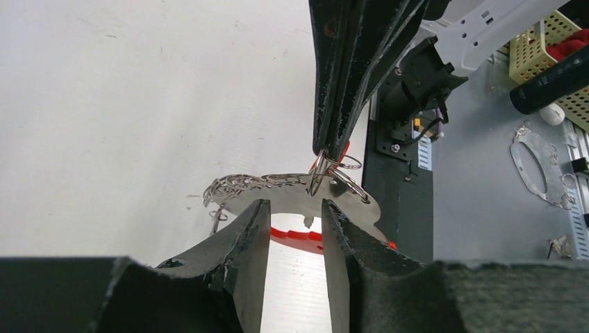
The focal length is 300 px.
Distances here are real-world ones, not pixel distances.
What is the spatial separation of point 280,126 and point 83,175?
0.264m

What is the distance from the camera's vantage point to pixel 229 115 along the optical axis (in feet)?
1.457

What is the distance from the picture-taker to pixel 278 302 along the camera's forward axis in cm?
37.4

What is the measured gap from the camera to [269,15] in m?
0.539

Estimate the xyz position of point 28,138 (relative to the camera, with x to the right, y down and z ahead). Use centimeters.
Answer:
(-31.9, -3.6, 35.1)

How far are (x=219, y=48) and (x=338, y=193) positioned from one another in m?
0.414

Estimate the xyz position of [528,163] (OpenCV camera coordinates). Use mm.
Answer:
(481, -12, 625)

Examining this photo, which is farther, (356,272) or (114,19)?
(114,19)

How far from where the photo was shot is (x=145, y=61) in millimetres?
433

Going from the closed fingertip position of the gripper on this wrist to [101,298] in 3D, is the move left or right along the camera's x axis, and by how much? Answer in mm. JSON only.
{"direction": "left", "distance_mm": 19}

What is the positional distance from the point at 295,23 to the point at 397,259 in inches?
21.93

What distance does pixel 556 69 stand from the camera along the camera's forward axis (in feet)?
1.976

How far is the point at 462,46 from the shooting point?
0.405 m

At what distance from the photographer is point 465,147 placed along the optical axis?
582 millimetres

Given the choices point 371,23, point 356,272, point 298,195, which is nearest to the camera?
point 356,272

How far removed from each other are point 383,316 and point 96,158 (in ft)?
1.347

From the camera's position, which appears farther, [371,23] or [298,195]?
[298,195]

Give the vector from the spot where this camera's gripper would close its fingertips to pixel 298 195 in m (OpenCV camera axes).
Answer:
(0.001, -0.004, 0.013)

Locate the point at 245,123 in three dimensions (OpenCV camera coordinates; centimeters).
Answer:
(-7.9, -6.8, 44.8)

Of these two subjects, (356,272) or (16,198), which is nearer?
(356,272)

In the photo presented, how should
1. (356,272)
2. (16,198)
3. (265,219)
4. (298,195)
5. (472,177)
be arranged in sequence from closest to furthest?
(356,272)
(265,219)
(298,195)
(16,198)
(472,177)

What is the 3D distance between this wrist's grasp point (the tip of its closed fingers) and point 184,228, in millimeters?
267

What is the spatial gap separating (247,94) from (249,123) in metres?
0.052

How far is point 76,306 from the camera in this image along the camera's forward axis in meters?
0.030

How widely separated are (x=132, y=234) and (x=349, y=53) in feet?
1.122

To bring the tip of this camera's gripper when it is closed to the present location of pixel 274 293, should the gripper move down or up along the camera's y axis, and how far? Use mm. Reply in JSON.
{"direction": "down", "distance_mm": 138}

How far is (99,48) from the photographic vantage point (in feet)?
1.369
